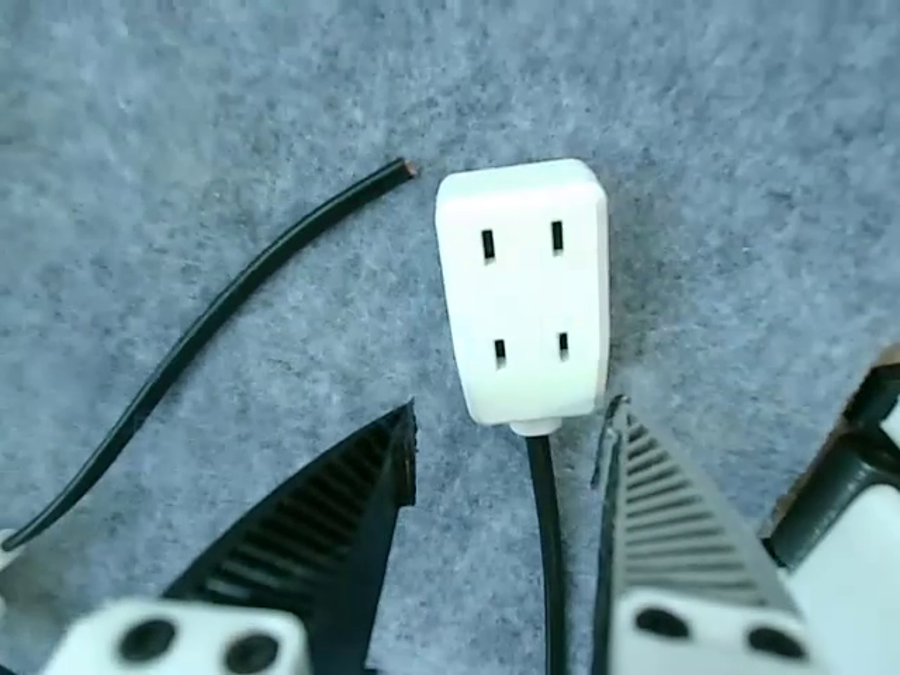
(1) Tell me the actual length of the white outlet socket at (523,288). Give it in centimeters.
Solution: 5 cm end to end.
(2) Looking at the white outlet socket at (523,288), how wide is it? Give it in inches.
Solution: Roughly 1 in.
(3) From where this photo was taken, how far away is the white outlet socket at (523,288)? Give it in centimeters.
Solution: Looks like 11 cm.
